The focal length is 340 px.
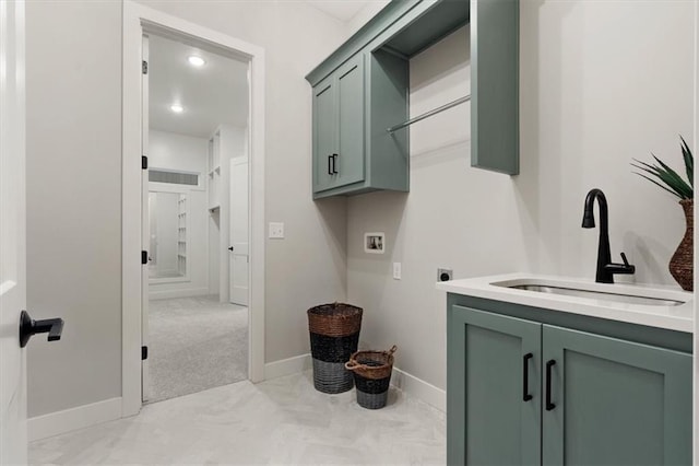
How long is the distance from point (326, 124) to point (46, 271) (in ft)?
6.39

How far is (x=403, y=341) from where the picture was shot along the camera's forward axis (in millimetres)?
2381

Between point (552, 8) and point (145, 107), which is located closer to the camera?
point (552, 8)

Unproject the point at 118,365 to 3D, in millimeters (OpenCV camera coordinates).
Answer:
(-1375, 790, 2041)

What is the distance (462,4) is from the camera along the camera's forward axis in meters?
1.79

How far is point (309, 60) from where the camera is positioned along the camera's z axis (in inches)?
110

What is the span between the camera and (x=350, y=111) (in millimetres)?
2363

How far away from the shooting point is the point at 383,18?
2041 mm

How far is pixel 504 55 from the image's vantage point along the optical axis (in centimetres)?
163

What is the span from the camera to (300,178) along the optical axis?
2.76 meters

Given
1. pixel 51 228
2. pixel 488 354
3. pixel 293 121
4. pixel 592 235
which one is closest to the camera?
pixel 488 354

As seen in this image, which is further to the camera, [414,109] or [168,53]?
[168,53]

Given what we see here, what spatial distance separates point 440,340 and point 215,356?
2059mm

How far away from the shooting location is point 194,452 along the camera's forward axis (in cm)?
169

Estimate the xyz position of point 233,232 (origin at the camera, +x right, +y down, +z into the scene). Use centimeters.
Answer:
(-187, -1, 552)

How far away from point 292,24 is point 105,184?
5.91ft

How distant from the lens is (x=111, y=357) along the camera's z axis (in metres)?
2.03

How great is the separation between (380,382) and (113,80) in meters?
2.39

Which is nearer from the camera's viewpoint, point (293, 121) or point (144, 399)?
point (144, 399)

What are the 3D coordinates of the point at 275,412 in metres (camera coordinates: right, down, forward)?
(-0.44, 1.08, 2.07)

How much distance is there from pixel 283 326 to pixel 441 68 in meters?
2.12

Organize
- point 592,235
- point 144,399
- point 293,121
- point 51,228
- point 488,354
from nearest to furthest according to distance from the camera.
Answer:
1. point 488,354
2. point 592,235
3. point 51,228
4. point 144,399
5. point 293,121

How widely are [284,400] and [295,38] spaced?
2.66 meters
